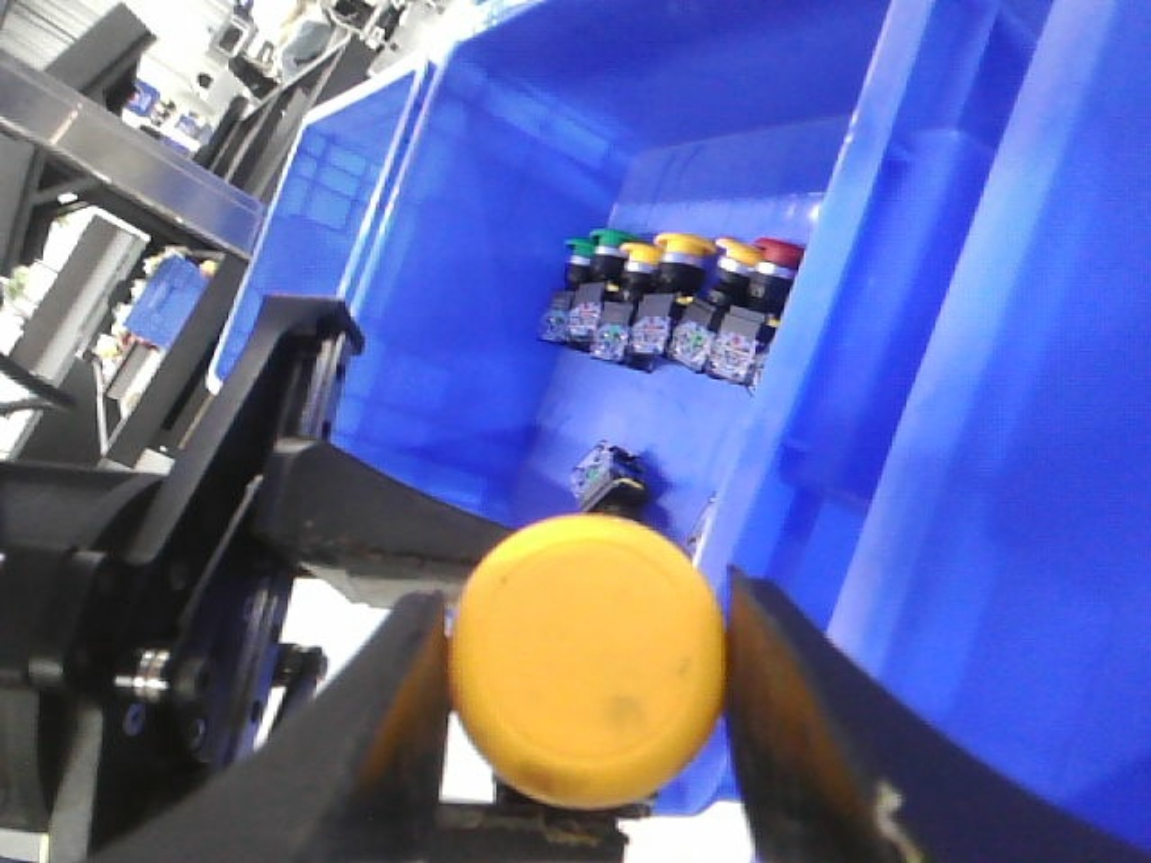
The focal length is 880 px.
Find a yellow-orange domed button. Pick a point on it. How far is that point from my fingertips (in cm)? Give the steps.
Where the fingertips would meet: pixel (587, 651), depth ~ 11.7 cm
Yellow-orange domed button: pixel (588, 628), depth ~ 10.7 cm
Forward = object depth - fingertip depth = 10.7 - 11.7 = -1.0 cm
Right of the fingertips ~ 0.0 cm
Down from the fingertips ~ -0.6 cm
Total distance = sqrt(forward**2 + right**2 + down**2) = sqrt((-1.0)**2 + 0.0**2 + (-0.6)**2) = 1.2 cm
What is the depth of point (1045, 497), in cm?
19.1
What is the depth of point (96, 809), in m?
0.132
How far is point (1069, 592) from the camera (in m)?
0.201
